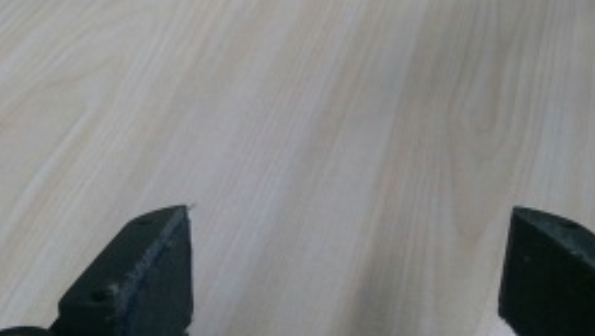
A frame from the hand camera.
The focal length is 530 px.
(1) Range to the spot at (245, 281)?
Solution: 174 mm
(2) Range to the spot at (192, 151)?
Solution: 208 mm
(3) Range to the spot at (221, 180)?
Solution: 199 mm
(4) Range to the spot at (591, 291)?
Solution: 76 mm
